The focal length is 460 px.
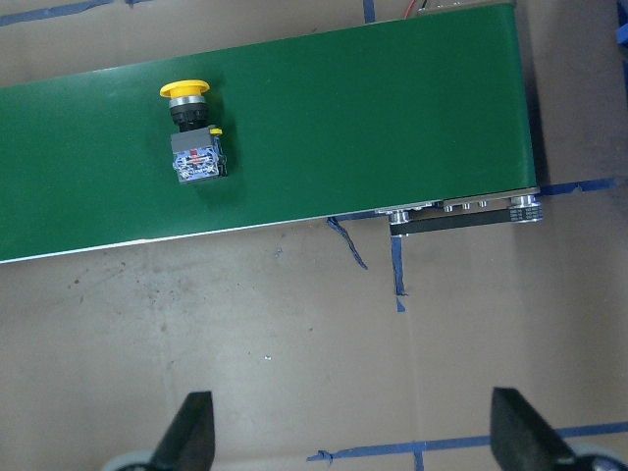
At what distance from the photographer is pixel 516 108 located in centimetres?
37.2

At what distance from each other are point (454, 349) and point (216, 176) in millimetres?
285

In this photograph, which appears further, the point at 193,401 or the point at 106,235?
the point at 106,235

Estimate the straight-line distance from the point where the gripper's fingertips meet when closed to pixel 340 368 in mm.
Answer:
311

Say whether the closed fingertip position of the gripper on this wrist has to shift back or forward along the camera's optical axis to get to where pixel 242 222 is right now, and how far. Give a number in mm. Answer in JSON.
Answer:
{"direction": "forward", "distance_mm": 229}

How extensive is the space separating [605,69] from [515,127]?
147 millimetres

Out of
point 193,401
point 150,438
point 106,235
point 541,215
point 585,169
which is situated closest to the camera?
point 193,401

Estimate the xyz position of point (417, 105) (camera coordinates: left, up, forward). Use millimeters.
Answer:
(-84, 107, 377)

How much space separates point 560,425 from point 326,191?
33.2 centimetres

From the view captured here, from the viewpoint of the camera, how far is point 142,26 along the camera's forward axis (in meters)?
0.456

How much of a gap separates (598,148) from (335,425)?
0.375 meters

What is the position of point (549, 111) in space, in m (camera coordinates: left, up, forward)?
(-0.225, 0.119, 0.438)

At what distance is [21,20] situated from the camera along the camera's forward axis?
463mm

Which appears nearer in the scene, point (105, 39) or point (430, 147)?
point (430, 147)

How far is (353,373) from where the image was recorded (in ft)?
1.512

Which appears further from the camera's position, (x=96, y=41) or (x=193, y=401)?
(x=96, y=41)

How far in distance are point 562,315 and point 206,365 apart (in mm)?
359

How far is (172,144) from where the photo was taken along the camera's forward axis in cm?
37.3

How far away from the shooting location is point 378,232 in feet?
1.486

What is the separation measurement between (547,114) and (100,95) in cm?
41.0

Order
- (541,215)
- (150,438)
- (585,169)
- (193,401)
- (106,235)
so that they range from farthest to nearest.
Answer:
(150,438) → (585,169) → (106,235) → (541,215) → (193,401)

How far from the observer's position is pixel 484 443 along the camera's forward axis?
456 millimetres

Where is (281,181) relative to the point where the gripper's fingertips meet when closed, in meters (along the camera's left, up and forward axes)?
(0.041, 0.104, 0.226)

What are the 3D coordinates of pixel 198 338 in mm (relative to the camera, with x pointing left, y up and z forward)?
(120, -105, 469)

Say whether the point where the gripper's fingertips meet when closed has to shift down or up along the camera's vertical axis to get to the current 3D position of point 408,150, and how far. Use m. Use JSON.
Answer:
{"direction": "up", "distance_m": 0.128}

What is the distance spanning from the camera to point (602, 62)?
0.433m

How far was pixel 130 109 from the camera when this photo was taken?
391 mm
